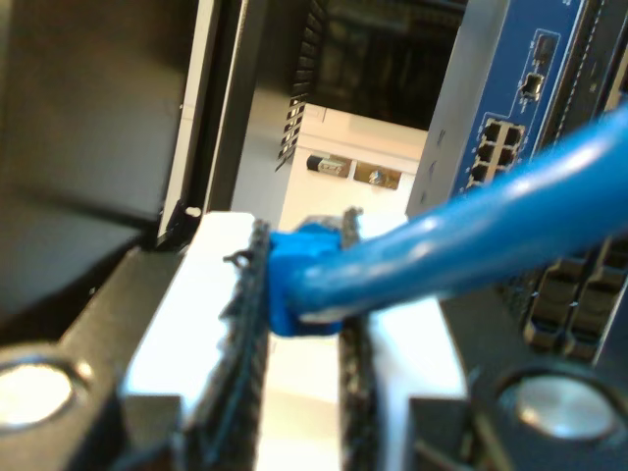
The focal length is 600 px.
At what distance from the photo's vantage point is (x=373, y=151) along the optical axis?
3185mm

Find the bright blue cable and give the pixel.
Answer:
(471, 236)

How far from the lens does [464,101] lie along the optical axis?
1.497ft

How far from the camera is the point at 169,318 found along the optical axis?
7.6cm

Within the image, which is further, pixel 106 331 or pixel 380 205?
pixel 380 205

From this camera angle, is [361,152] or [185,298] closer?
[185,298]

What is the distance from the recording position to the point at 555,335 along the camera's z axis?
432 millimetres

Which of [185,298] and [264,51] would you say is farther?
[264,51]

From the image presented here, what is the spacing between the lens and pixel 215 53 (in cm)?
108.5

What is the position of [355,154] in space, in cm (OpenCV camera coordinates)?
(18.4, -42.1, 318.7)

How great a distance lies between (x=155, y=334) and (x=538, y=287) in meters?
0.395

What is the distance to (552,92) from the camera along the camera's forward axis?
1.291ft

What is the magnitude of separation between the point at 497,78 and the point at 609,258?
0.146 m

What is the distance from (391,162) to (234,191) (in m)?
2.816

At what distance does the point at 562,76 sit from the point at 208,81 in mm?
803

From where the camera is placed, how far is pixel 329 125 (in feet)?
10.337

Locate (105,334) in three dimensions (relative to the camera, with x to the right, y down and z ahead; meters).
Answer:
(-0.026, 0.012, 0.072)

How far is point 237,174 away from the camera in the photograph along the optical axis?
426 millimetres
